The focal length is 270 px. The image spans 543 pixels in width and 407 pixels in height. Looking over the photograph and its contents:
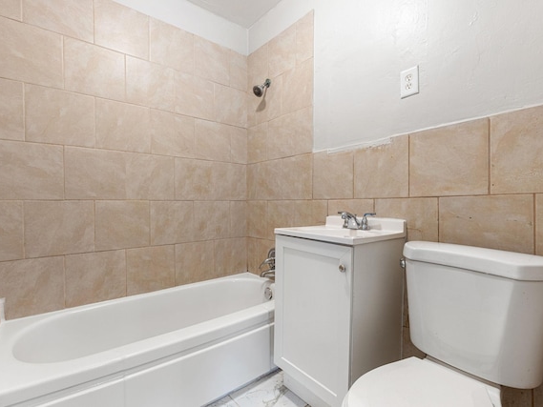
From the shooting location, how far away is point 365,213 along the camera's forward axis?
1.38m

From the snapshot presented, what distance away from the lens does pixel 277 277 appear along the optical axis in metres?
1.39

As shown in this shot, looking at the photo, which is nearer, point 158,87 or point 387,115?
point 387,115

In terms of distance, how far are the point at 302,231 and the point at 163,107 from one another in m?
1.28

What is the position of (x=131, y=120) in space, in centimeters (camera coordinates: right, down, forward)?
(-86, -51, 171)

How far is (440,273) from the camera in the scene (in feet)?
3.04

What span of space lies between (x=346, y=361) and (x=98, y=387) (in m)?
0.94

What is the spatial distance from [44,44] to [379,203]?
6.30 feet

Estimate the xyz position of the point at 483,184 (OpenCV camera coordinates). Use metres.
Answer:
(0.82, -0.07, 1.04)

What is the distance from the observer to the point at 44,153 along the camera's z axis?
57.4 inches

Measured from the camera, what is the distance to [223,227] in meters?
2.15

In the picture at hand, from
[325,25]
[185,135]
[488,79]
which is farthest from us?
[185,135]

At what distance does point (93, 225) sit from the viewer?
5.26ft

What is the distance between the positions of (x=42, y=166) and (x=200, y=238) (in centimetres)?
100

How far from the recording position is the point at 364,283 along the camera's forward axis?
3.52 feet

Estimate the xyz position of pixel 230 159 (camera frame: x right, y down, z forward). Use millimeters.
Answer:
(-323, -348, 2181)

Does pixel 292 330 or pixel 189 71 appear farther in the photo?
pixel 189 71

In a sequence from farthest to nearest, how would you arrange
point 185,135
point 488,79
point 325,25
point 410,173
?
point 185,135
point 325,25
point 410,173
point 488,79

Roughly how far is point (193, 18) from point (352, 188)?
1.64m

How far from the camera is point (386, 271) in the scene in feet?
3.83

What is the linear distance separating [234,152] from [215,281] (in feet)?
3.30

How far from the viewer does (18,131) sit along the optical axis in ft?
4.57

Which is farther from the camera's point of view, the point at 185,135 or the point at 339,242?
the point at 185,135
